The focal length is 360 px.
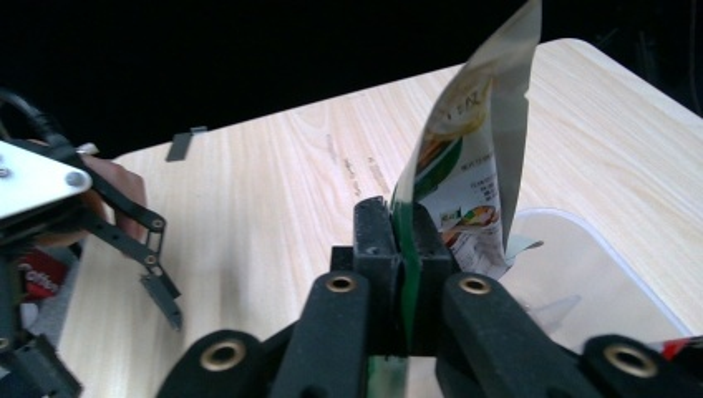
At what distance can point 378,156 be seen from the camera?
14.43 inches

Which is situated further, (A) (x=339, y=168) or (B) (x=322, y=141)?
(B) (x=322, y=141)

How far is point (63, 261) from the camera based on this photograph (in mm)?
1108

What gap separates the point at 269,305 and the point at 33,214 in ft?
0.514

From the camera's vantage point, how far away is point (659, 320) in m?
0.158

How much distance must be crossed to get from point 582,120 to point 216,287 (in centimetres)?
38.7

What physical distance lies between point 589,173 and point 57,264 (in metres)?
1.351

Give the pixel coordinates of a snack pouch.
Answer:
[470,166]

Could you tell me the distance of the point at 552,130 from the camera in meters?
0.363

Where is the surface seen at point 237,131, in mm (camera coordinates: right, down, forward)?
(-132, -78, 419)

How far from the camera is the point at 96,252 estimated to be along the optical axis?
33.0cm

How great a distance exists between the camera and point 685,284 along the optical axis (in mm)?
253

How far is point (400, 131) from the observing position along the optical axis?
387mm

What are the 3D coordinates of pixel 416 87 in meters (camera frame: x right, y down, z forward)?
(0.079, -0.135, 0.433)

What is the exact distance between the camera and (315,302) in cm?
6.3

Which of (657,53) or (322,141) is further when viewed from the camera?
(657,53)

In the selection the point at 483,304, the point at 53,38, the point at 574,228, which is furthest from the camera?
the point at 53,38

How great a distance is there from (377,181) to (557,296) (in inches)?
7.13
